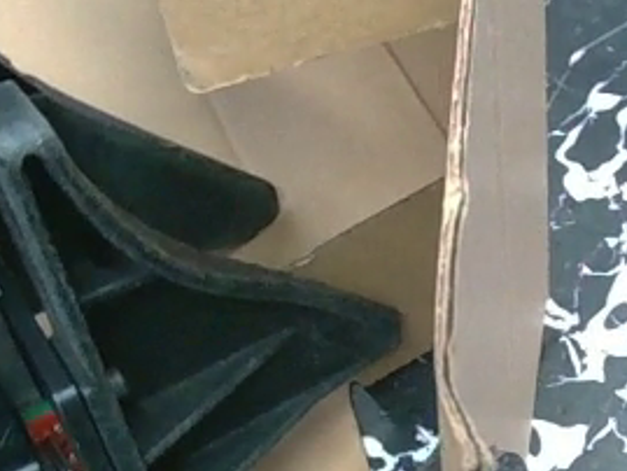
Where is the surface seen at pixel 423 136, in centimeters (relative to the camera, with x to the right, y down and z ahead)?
(3.5, -3.1, 32.1)

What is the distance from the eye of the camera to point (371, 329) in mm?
253

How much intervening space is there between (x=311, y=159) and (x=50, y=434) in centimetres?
13.5

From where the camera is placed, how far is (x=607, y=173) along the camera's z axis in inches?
11.60

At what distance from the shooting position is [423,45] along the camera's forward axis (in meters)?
0.338

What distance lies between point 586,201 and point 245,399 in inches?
4.66

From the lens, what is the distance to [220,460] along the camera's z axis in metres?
0.241

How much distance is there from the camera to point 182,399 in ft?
0.743

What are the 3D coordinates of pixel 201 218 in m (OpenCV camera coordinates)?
(-0.030, -0.004, 0.299)

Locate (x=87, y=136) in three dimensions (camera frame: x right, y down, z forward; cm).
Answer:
(-5.4, -2.4, 27.1)

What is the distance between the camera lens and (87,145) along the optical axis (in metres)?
0.271

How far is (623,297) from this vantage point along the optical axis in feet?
0.898

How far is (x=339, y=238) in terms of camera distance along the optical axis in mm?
302

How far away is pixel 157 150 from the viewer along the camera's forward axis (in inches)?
11.27
